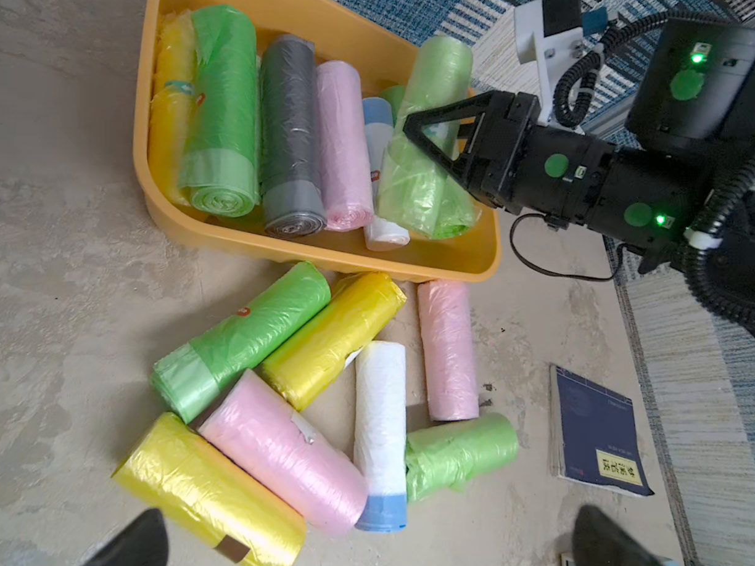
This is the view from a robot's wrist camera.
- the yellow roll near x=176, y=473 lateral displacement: left: 12 centimetres
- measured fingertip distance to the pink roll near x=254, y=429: 21 centimetres
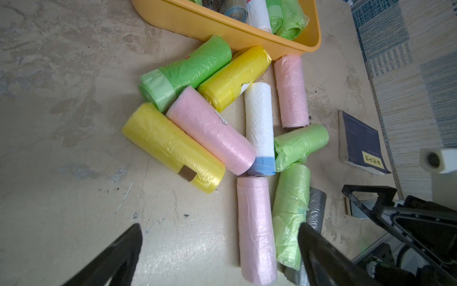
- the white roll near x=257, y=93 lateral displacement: right: 6 centimetres
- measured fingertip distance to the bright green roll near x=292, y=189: 20 centimetres
